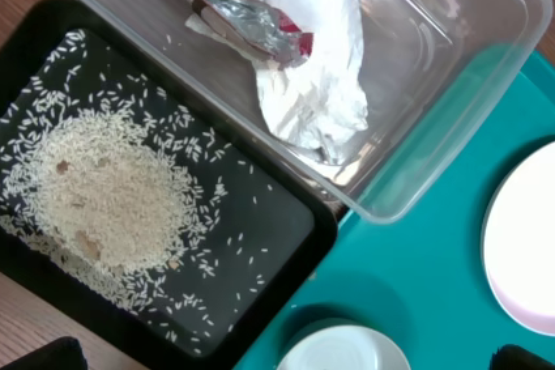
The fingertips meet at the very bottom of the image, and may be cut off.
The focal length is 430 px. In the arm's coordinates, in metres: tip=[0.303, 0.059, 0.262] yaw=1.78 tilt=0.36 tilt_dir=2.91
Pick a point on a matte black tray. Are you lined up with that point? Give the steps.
Matte black tray: at (193, 369)
Going straight down, the gripper lands at: (238, 210)
Error right in the image ≈ -0.040 m
Error up in the image ≈ -0.139 m
Image right, in the arm's axes = (cos(yaw), sin(yaw)) = (cos(1.78), sin(1.78)) = (-0.208, 0.978)
Image up, in the arm's axes = (-sin(yaw), cos(yaw)) = (-0.978, -0.208)
Move = error right * image right + error up * image up = -0.040 * (-0.208, 0.978) + (-0.139) * (-0.978, -0.208) = (0.144, -0.010) m
New position = tip + move = (0.303, 0.059) + (0.144, -0.010) = (0.447, 0.049) m
Distance to move = sqrt(0.144^2 + (-0.010)^2) = 0.144 m
Lined up (within 0.02 m)? 0.144 >= 0.02, so no
